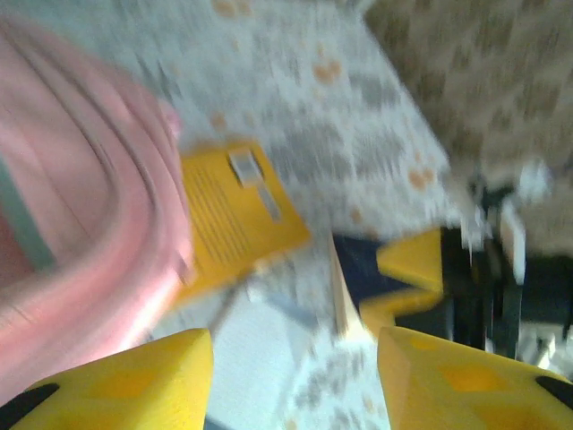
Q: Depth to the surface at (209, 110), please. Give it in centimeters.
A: about 42.7cm
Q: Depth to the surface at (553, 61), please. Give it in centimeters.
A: about 56.4cm
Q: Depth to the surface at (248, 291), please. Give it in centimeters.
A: about 34.3cm
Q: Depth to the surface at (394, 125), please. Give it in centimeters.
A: about 62.6cm
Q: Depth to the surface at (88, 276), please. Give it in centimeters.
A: about 19.2cm
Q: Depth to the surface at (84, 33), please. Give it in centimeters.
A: about 38.1cm
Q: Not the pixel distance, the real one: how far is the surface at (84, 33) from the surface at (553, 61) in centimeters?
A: about 68.5cm
